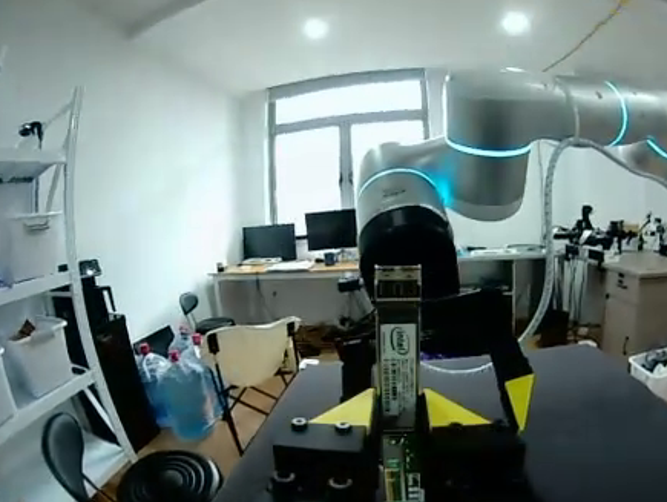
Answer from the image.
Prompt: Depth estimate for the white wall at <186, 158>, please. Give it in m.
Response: The estimated depth of the white wall at <186, 158> from the camera is 2.51 m.

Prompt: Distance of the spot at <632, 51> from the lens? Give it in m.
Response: The camera sees the spot at <632, 51> at a depth of 1.43 m.

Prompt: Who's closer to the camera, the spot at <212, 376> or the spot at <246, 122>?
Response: Between the spot at <212, 376> and the spot at <246, 122>, the one more in the foreground is the spot at <212, 376>.

